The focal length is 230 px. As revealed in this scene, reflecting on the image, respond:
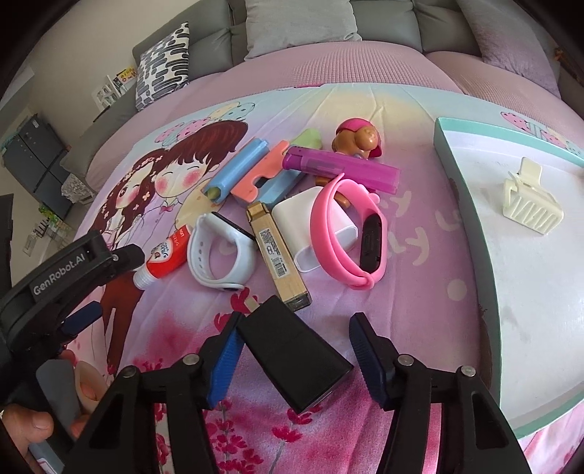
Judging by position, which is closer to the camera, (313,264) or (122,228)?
(313,264)

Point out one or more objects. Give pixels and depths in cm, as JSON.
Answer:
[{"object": "gold patterned bar", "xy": [279, 252], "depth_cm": 13.2}, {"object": "black charger block", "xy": [292, 359], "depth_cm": 9.1}, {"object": "teal-rimmed tray", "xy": [444, 146], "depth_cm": 12.9}, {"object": "printed bedspread", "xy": [420, 255], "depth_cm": 12.7}]

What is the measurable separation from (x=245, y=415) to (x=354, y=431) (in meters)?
0.064

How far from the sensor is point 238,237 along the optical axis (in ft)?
0.441

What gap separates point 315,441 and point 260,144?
0.718 feet

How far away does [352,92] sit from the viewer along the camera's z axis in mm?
236

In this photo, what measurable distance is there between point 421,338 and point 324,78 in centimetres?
41.6

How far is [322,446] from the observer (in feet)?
0.291

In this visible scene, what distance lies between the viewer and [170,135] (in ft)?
1.042

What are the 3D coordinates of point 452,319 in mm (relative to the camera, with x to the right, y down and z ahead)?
(90, 36, 103)

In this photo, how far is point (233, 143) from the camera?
0.765 ft

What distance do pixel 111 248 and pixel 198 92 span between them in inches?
21.93

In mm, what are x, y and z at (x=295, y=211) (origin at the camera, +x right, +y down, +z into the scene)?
(0, -29, 138)

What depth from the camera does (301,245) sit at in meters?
0.124

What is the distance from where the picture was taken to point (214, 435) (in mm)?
101

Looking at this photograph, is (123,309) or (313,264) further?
(123,309)

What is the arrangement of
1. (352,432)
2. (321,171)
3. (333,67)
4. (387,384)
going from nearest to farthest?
(387,384), (352,432), (321,171), (333,67)

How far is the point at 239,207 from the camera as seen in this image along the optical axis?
0.187 meters
